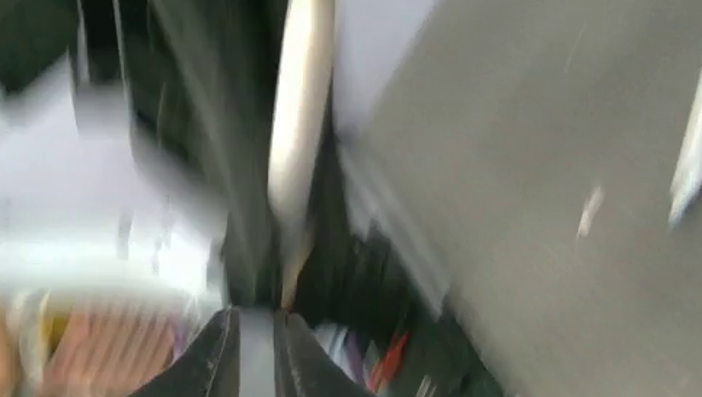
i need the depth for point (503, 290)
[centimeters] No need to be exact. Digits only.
41
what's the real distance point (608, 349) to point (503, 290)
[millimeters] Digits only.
88
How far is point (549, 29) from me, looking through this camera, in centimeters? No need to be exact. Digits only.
47
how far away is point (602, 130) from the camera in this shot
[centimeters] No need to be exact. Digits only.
39
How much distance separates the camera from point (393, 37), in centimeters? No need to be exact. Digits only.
69
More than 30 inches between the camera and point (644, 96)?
No.
